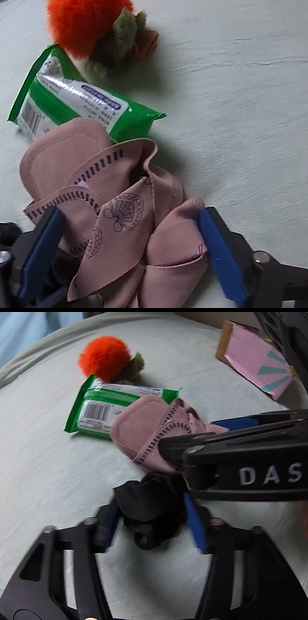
Q1. How far do you reckon the crumpled pink cloth at (125,214) is from pixel (132,260), in cm?
A1. 2.2

Q2. Report the depth value at the crumpled pink cloth at (125,214). In cm, please.
A2. 9.6

Q3. Need to know if pixel (88,197) is further from the camera than pixel (189,65).
A3. No.

Q4. Let me check the distance from pixel (180,139) to pixel (171,27). In cm, please.
A4. 10.0

Q5. How far back from the lens is pixel (299,250), in cm?
A5. 9.4

Q6. Depth to pixel (132,260), please. In cm, please.
A6. 9.4

Q7. I'm trying to figure out if pixel (238,212) or pixel (180,139) is closer to the camera. Which?
A7. pixel (238,212)

